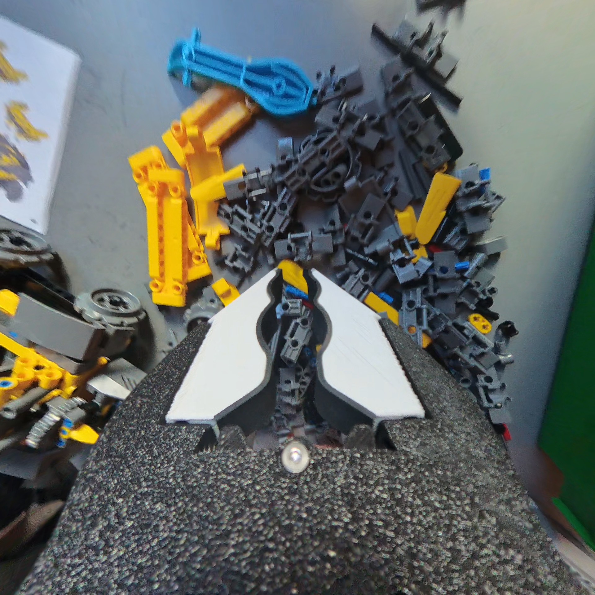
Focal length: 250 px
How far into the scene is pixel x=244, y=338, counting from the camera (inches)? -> 3.4 inches
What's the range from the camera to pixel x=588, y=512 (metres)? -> 0.134 metres
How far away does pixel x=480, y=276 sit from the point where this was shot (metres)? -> 0.156 metres
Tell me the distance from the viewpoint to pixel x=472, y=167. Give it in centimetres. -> 14.2 centimetres
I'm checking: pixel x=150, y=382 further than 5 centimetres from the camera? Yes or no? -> yes
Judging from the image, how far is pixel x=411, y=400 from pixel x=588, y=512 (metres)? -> 0.168 metres
